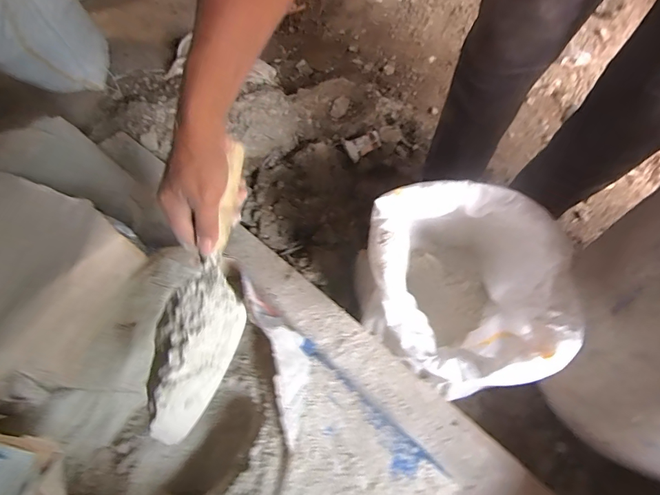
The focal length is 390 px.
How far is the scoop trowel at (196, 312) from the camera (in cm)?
39.3
